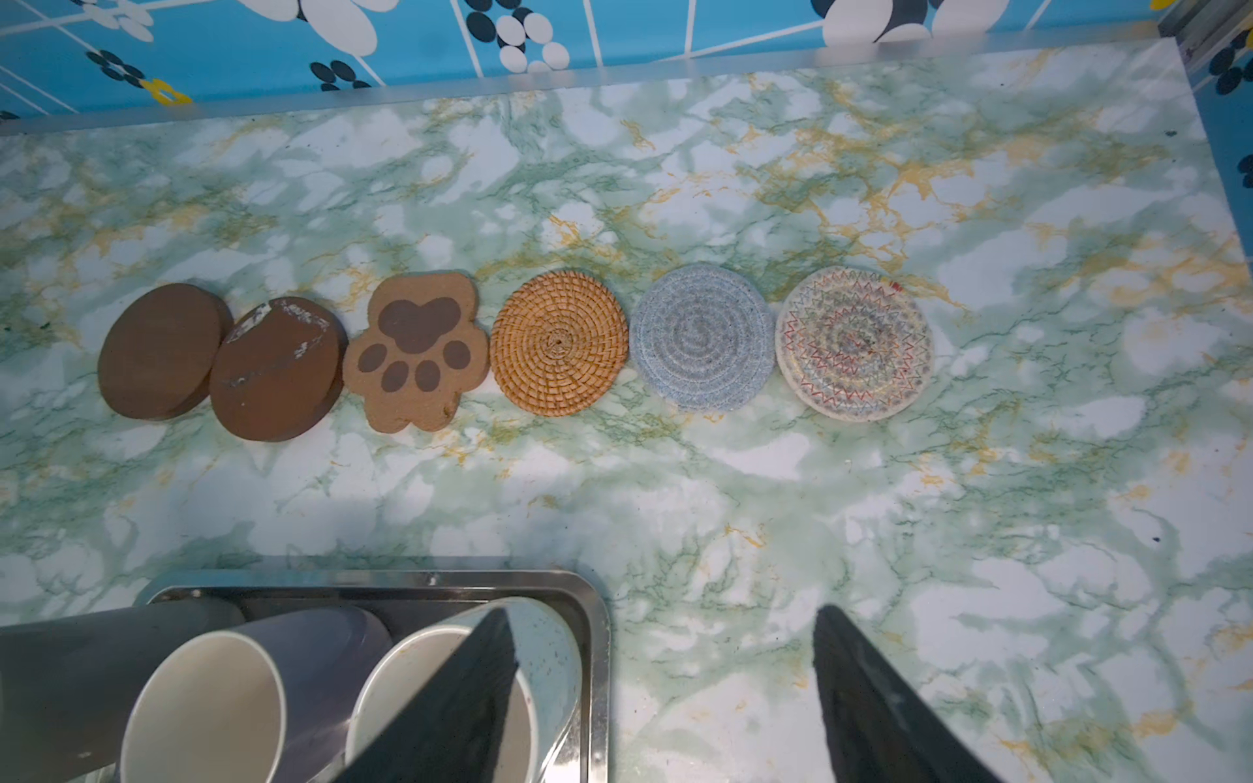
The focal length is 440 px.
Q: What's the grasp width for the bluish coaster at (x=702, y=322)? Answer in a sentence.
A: Edge to edge, the bluish coaster at (x=702, y=322) spans 4.0 inches.
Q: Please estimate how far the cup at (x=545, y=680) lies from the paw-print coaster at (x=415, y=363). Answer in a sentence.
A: The distance separating the cup at (x=545, y=680) and the paw-print coaster at (x=415, y=363) is roughly 9.3 inches.
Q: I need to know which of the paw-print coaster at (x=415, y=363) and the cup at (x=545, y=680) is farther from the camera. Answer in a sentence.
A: Out of the paw-print coaster at (x=415, y=363) and the cup at (x=545, y=680), the one further from the camera is the paw-print coaster.
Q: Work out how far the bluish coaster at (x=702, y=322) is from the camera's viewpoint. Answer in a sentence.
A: Seen from the camera, the bluish coaster at (x=702, y=322) lies at a depth of 12.6 inches.
